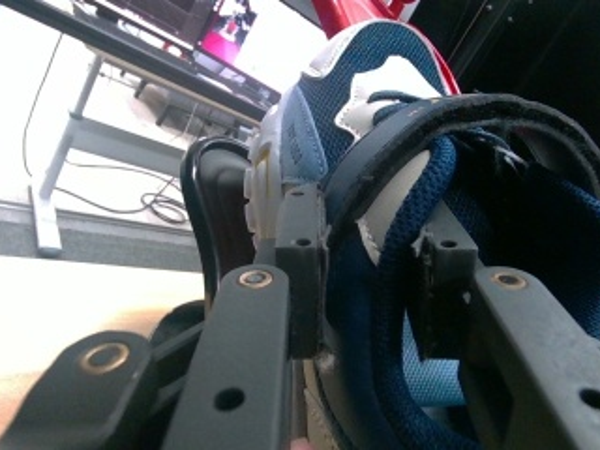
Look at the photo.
(1) Need depth of the surface at column 315, row 332 from the camera. Answer in millimetres.
Solution: 86
(2) Need depth of the surface at column 567, row 220 from the camera. Answer in millimetres.
Solution: 105
(3) Need depth of the surface at column 585, row 190 from the camera. Answer in millimetres.
Solution: 105
(4) Need depth of the surface at column 194, row 21 from the camera. Answer in millimetres.
Solution: 1654
(5) Need depth of the surface at column 409, row 87 from the camera. Answer in millimetres.
Solution: 165
(6) Need depth of the surface at column 36, row 244 from the camera. Answer in millimetres.
Solution: 1478
